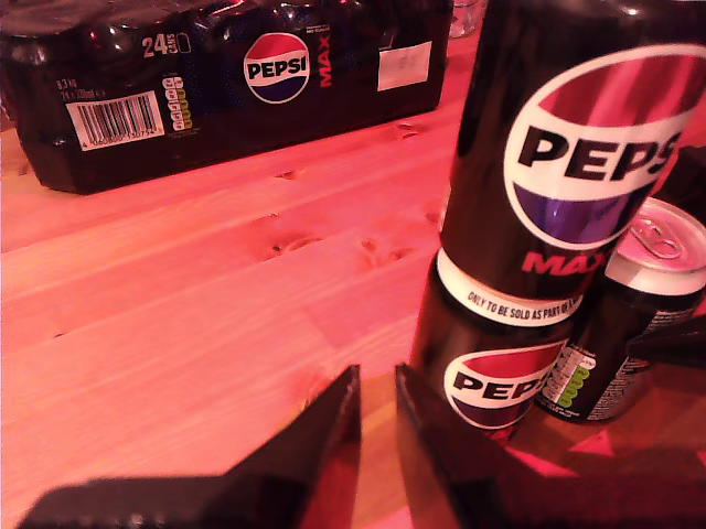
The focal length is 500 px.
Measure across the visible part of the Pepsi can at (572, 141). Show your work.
Physical size ≈ 6.1 cm
Endpoints: (461, 121), (667, 159)
Size in pixels = √((667 - 461)² + (159 - 121)²) = 209 px
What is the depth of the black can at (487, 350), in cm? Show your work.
Physical size ≈ 5.8 cm
Endpoints: (417, 326), (547, 371)
Size in pixels = √((547 - 417)² + (371 - 326)²) = 138 px
Depth = focal length · physical size / size in pixels = 500 · 5.8 / 138 = 21.0 cm
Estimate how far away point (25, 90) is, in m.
0.34
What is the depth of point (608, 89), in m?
0.13
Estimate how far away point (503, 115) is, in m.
0.14
